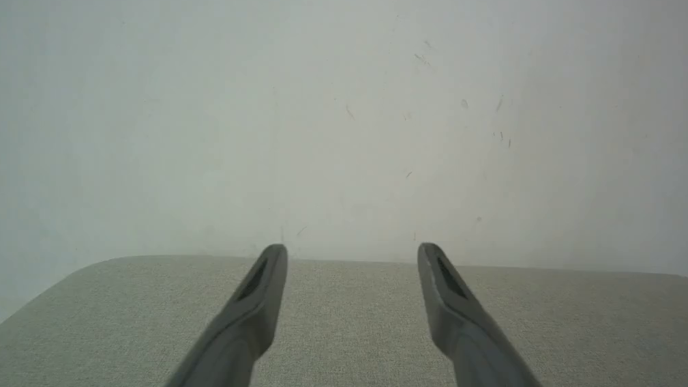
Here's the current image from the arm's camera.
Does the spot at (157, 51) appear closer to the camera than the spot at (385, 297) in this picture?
No
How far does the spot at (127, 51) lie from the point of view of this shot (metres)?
0.596
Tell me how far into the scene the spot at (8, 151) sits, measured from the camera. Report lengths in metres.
0.657
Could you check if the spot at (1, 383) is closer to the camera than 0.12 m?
No
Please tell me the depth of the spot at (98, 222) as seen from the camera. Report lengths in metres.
0.696
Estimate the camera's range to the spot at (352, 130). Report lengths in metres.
0.622
